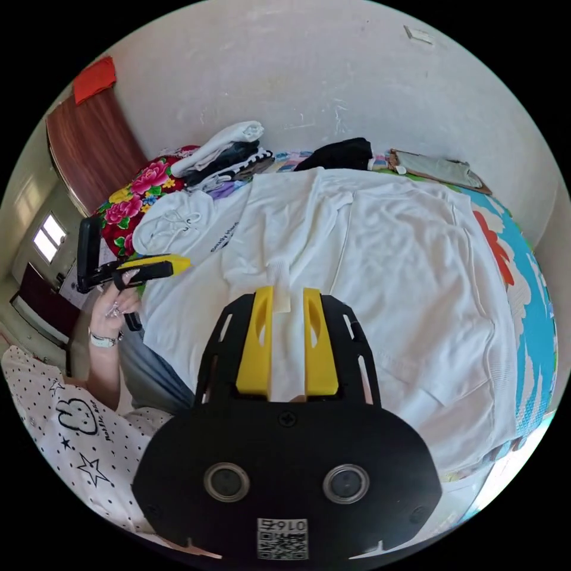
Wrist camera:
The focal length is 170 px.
[INFO] sensor-to-point at (180, 344) distance: 257 millimetres
[INFO] closest between the point at (413, 165) and the point at (415, 382): The point at (415, 382)
[INFO] the point at (291, 350) depth value: 203 millimetres
[INFO] Distance (the point at (267, 159), the point at (289, 191)): 513 millimetres
[INFO] 3D distance between the point at (413, 165) and the point at (291, 350): 770 millimetres
